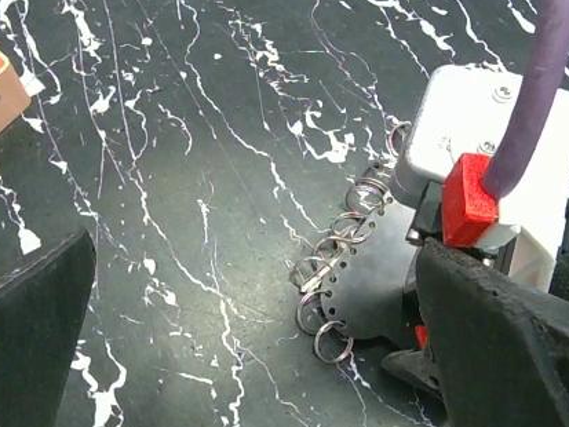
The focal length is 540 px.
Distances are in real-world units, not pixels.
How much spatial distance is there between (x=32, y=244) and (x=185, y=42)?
0.535 ft

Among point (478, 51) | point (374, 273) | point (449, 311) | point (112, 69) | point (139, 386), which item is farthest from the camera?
point (478, 51)

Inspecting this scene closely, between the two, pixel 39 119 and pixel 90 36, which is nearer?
pixel 39 119

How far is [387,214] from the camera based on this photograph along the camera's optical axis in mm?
326

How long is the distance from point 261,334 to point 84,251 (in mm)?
171

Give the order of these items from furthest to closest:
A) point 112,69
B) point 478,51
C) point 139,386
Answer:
point 478,51
point 112,69
point 139,386

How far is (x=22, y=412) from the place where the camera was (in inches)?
4.18

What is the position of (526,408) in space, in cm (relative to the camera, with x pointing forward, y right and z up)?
(9.0, 3.9, -3.1)

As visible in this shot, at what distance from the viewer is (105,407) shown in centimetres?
27.8

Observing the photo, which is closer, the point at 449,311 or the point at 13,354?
the point at 13,354

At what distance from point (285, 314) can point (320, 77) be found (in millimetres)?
157

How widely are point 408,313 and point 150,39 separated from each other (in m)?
0.238

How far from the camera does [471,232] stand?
137 mm

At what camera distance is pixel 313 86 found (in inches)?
13.95

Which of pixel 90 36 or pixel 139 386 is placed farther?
pixel 90 36

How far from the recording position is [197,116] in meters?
0.338

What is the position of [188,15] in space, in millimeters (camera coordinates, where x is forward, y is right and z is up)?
(363, -67, 137)

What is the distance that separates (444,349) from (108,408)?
20.8cm

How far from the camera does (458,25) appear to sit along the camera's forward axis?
38.5cm

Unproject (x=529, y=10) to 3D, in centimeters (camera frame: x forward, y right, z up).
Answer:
(39.7, 18.2, 15.0)

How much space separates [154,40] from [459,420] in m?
0.309

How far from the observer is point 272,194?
1.070 feet

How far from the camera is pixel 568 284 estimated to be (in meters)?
0.190
